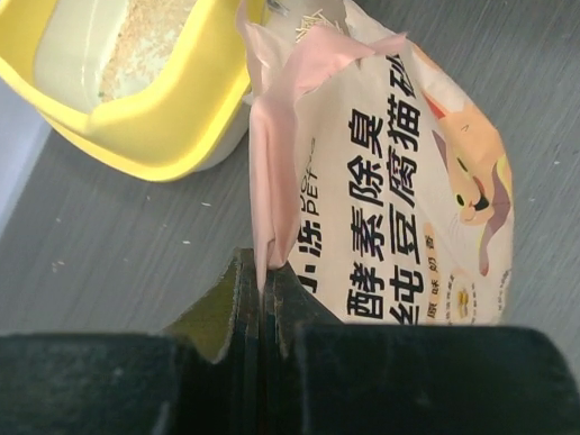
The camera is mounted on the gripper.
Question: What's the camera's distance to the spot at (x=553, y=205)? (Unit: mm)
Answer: 353 mm

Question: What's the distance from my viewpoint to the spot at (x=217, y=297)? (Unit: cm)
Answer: 9.9 cm

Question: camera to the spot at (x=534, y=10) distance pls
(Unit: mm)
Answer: 370 mm

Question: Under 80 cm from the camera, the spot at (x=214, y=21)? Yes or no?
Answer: yes

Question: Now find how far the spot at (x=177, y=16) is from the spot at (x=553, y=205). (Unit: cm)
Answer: 43.0 cm

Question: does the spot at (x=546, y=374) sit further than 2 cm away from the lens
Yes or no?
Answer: yes

